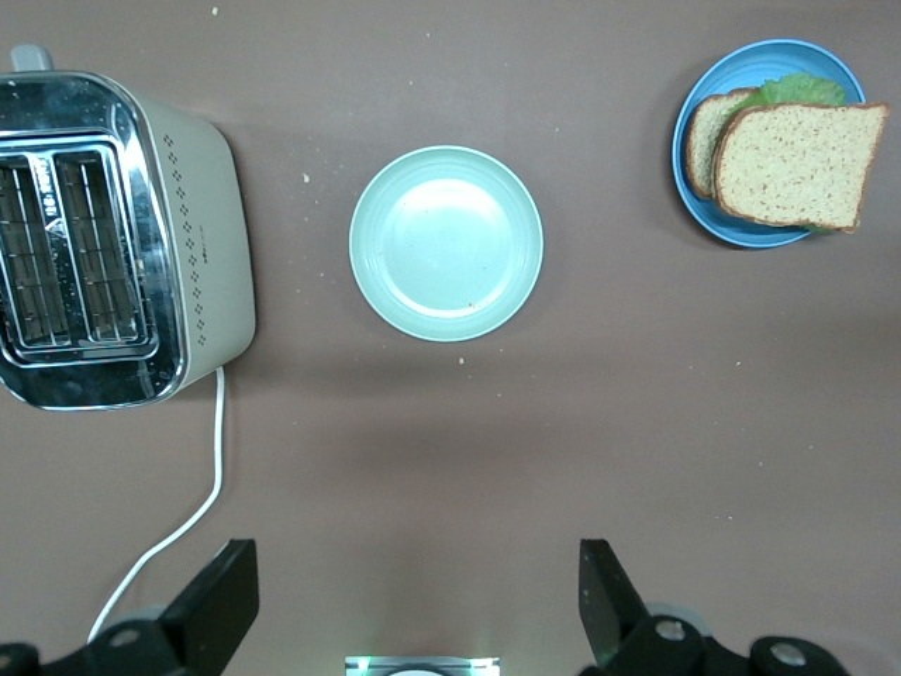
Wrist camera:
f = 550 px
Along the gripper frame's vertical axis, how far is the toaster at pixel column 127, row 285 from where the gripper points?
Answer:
Up 0.085 m.
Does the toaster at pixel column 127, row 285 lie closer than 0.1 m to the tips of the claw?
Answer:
Nope.
